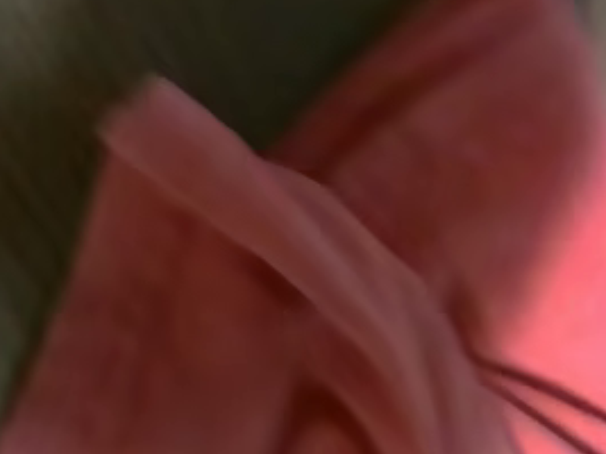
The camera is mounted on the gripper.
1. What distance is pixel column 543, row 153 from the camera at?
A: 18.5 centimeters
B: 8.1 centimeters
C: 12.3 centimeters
A: 18.5 centimeters
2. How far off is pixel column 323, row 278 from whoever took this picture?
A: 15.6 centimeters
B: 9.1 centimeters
A: 15.6 centimeters
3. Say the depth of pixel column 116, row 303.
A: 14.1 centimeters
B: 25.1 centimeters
A: 14.1 centimeters
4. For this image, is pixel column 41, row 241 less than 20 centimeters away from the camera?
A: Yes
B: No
A: Yes
